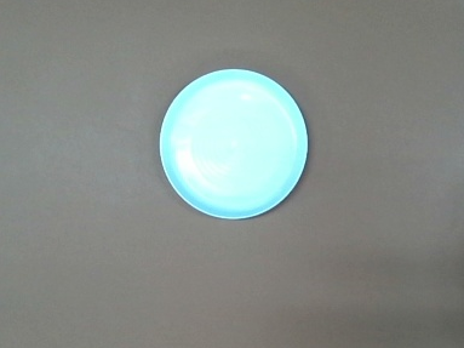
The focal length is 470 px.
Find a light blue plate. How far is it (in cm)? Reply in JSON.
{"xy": [233, 138], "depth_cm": 59.4}
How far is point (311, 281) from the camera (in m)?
0.617
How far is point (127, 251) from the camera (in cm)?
61.9
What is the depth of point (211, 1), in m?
0.589
